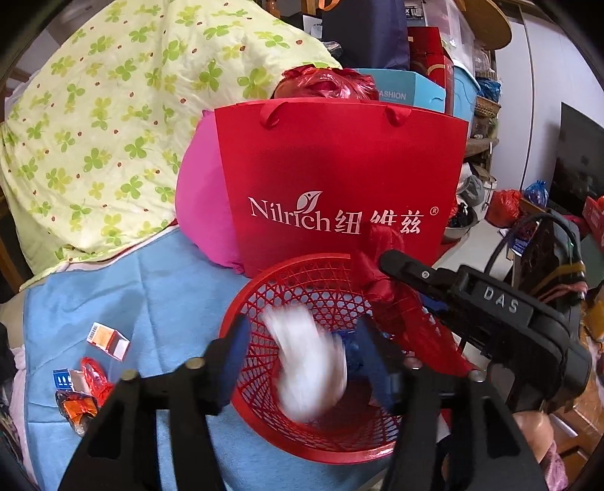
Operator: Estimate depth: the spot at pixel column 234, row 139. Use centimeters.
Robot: 27.2 centimeters.
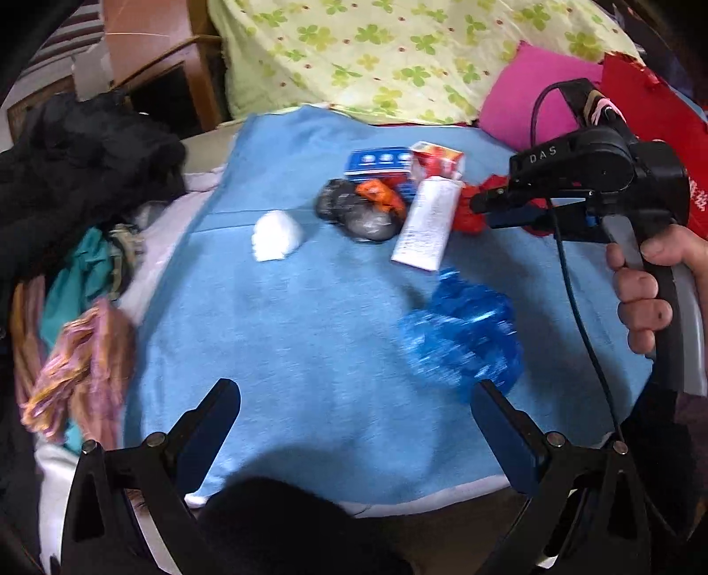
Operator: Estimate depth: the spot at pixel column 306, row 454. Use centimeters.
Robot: 16.5 centimeters.
